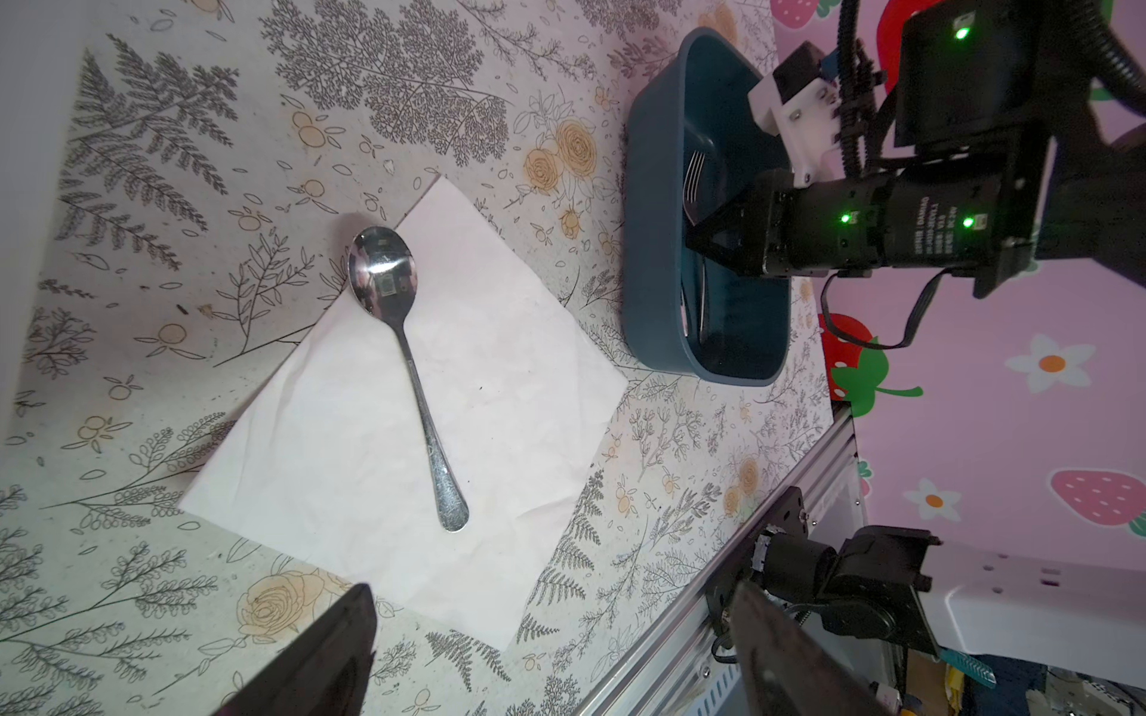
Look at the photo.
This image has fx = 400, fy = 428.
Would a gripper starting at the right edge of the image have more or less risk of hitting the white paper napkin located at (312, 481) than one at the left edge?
less
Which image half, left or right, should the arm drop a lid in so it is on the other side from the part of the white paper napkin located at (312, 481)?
right
